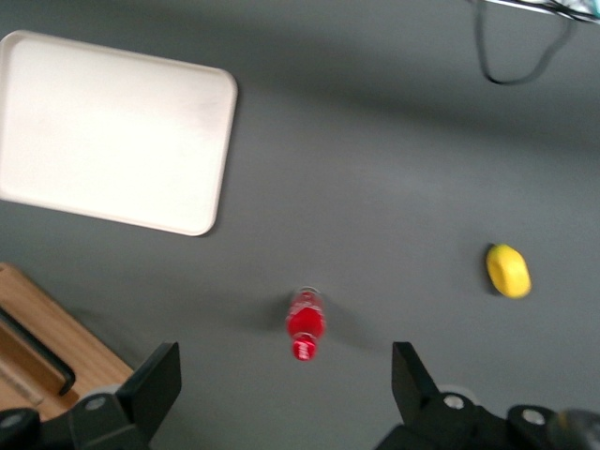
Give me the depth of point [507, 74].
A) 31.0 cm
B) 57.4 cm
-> B) 57.4 cm
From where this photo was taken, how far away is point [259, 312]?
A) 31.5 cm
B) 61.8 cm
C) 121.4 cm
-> B) 61.8 cm
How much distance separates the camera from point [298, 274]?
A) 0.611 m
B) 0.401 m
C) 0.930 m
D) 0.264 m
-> A) 0.611 m
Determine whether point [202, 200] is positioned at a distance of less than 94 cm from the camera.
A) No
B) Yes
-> B) Yes
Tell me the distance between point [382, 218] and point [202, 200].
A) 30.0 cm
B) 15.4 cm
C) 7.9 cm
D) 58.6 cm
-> A) 30.0 cm
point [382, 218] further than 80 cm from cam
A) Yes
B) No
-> B) No
